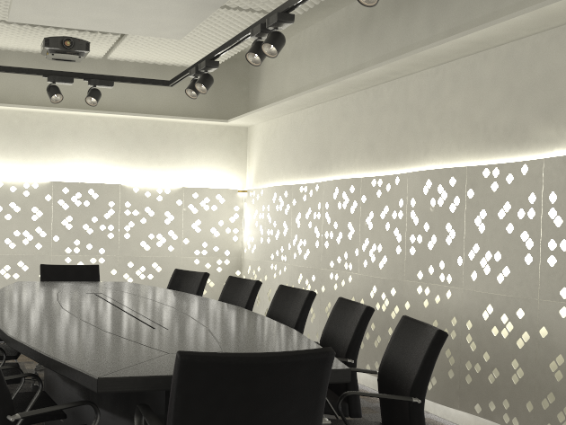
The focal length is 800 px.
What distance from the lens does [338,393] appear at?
3312mm

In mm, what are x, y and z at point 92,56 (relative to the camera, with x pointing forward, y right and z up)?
(6883, -1654, 1352)

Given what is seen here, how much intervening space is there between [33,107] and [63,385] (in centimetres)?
412

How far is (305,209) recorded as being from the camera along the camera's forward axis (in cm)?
628

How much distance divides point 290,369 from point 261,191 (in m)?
5.43

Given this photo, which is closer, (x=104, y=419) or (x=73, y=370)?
(x=73, y=370)

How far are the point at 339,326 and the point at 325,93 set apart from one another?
8.84ft

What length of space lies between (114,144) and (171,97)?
27.7 inches

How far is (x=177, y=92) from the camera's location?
24.7ft

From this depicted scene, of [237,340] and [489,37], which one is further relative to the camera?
[489,37]

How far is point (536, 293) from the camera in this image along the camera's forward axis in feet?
12.3

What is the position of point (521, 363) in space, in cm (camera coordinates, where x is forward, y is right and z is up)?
(383, 113, -72)

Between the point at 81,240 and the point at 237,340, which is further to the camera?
the point at 81,240

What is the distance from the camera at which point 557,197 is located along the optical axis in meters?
3.65

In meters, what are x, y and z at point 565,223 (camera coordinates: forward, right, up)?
(3.60, 1.25, -0.05)

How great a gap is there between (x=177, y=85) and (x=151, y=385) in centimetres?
572

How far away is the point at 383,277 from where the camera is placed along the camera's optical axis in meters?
5.04

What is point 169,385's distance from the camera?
6.87 feet

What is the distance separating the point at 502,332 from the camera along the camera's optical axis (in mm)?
4078

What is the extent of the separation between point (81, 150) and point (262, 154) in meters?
1.65

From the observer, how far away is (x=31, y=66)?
7.02 meters

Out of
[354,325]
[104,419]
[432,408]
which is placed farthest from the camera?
[432,408]

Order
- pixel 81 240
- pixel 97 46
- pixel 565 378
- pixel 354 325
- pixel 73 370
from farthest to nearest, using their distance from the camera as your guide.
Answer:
pixel 81 240 > pixel 97 46 > pixel 565 378 > pixel 354 325 > pixel 73 370
